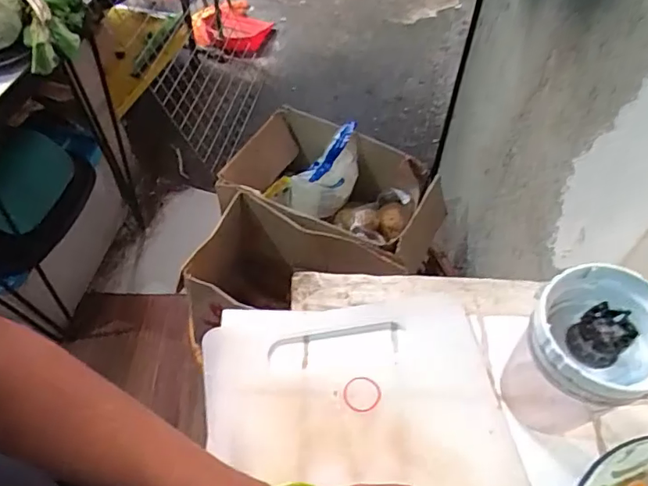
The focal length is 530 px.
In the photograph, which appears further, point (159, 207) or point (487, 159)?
point (159, 207)

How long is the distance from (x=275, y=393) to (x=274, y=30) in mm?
2093

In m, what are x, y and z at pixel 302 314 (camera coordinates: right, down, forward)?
(-0.022, 0.070, 0.519)

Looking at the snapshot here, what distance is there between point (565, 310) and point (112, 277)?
1.478 m

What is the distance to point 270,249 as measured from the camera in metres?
1.025

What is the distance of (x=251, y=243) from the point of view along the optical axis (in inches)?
40.16

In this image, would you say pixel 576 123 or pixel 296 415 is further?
pixel 576 123

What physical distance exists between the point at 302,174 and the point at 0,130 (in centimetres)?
74.8

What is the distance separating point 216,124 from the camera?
198.5cm

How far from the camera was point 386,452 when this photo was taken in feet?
1.437

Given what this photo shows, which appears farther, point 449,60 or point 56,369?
point 449,60

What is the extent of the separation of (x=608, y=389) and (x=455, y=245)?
2.604ft

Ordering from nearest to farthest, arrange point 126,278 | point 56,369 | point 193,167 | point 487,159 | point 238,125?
point 56,369
point 487,159
point 126,278
point 193,167
point 238,125

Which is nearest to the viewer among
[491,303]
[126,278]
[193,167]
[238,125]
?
[491,303]

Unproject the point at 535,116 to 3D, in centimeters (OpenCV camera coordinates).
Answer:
(29.2, -17.6, 75.2)

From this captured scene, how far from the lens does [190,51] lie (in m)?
2.035

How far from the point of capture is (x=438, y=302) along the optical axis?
0.531 meters

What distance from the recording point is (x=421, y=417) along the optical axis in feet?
1.500

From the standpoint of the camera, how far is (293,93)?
2.129 metres

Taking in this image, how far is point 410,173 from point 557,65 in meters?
0.360

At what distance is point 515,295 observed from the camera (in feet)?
1.784

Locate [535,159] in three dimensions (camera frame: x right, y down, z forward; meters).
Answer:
(0.291, -0.116, 0.752)

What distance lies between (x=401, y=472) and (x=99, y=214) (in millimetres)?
1486
